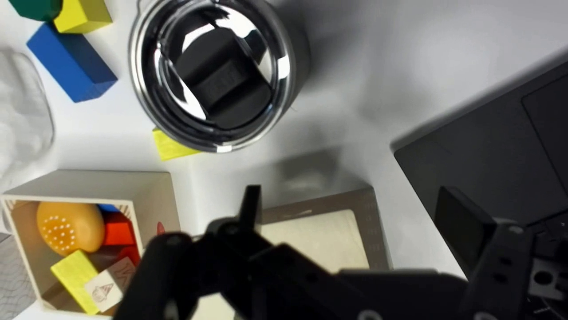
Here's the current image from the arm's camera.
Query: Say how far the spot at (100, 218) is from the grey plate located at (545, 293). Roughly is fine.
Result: ~325 mm
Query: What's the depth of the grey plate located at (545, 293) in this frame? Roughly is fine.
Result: ~115 mm
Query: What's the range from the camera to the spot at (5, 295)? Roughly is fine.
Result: ~363 mm
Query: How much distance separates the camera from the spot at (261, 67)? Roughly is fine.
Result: ~141 mm
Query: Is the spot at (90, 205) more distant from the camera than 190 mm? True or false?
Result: True
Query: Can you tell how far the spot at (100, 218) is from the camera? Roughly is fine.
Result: ~303 mm
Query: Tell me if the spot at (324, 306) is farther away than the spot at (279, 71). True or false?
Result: False
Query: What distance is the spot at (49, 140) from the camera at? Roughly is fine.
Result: ~314 mm
